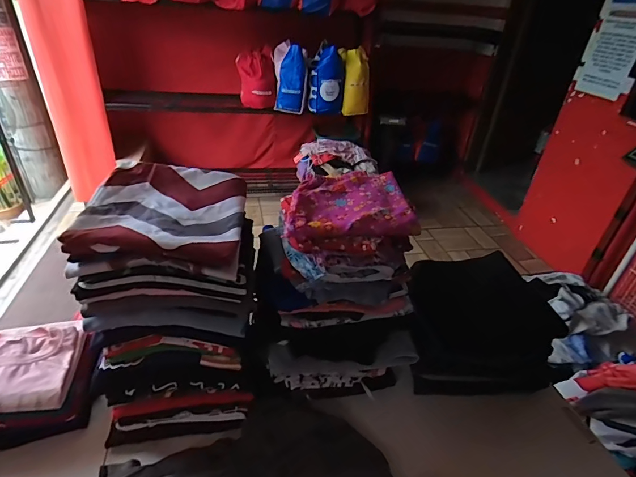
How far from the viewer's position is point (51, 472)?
667mm

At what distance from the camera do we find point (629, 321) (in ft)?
4.303

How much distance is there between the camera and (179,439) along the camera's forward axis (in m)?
0.679

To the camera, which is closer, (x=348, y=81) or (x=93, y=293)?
(x=93, y=293)

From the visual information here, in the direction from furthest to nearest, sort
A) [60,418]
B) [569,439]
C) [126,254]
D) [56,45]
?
[56,45] > [569,439] > [60,418] > [126,254]

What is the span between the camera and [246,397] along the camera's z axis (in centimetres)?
67.5

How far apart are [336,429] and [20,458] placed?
1.809 feet

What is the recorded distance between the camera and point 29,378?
0.651 meters

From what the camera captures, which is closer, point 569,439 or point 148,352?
point 148,352

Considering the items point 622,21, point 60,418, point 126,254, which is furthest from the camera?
point 622,21

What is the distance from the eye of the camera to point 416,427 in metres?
0.757

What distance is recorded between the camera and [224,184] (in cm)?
62.6

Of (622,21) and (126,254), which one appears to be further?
(622,21)

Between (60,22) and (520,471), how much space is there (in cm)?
289.2

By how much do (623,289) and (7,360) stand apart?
1.981 metres

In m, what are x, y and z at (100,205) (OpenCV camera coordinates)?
(-0.308, -0.047, 0.538)

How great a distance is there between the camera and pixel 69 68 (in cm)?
229.4

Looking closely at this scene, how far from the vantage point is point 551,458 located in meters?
0.736

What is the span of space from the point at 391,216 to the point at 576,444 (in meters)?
0.599

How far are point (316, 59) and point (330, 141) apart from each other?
63.0 cm

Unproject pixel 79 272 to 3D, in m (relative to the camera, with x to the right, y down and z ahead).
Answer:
(-0.311, 0.045, 0.497)

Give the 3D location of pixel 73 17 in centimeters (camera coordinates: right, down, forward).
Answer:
(-140.6, -127.2, 219.5)

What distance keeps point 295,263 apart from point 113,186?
299mm
